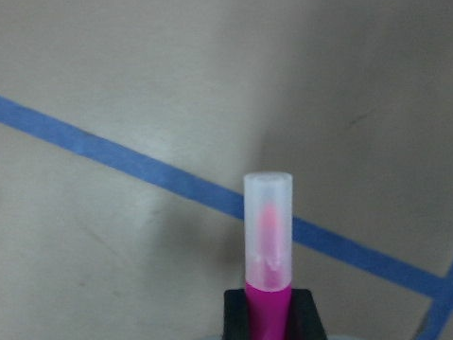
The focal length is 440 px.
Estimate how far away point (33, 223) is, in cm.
18.5
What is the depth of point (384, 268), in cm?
19.0
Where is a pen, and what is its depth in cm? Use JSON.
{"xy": [267, 198], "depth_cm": 14.0}
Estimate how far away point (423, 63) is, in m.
0.178
